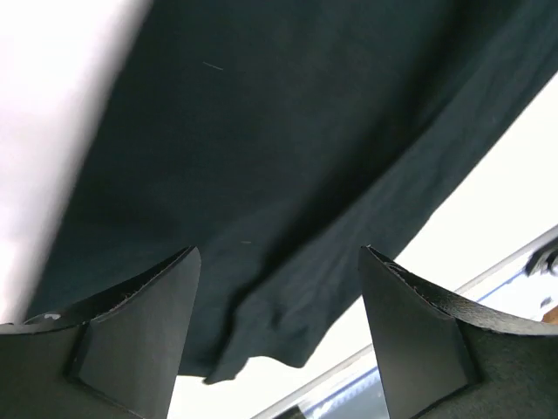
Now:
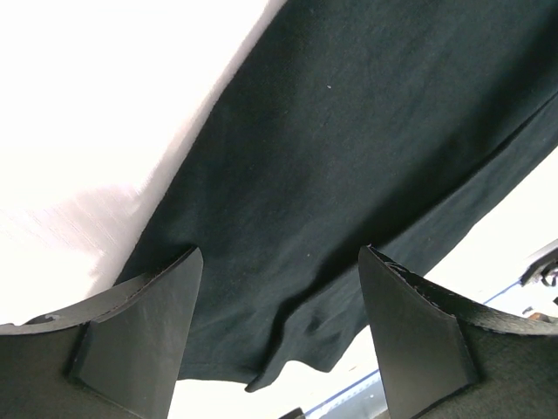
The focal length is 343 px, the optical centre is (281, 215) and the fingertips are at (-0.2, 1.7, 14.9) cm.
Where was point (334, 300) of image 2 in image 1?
[288, 291]
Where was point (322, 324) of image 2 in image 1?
[284, 317]
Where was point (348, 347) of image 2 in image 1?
[321, 341]
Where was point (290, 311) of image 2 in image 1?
[240, 301]
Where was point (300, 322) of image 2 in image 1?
[258, 314]
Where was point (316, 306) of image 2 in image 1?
[270, 297]
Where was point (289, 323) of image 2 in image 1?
[242, 314]
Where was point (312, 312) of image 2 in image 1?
[270, 303]
